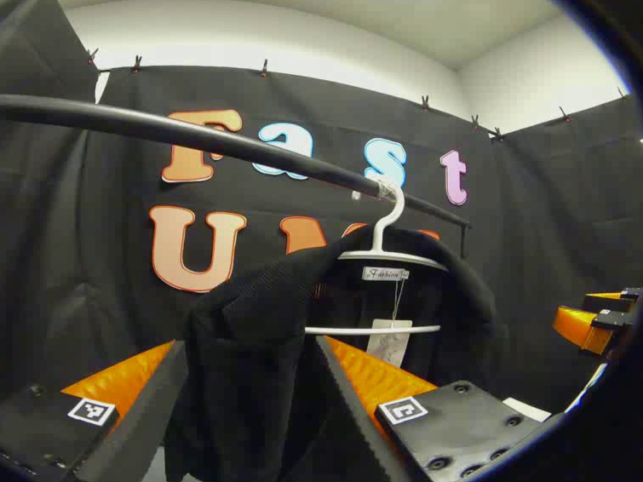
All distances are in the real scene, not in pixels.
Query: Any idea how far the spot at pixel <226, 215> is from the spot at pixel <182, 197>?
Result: 16.9 centimetres.
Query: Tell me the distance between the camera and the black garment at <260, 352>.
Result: 25.4 centimetres.
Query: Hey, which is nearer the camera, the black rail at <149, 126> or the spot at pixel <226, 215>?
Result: The black rail at <149, 126>.
